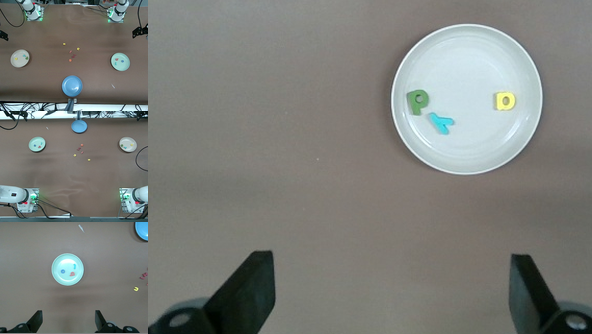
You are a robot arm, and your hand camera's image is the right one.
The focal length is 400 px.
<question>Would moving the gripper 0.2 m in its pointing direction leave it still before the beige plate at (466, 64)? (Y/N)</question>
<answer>Y</answer>
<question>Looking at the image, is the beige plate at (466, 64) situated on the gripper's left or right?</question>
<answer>right</answer>
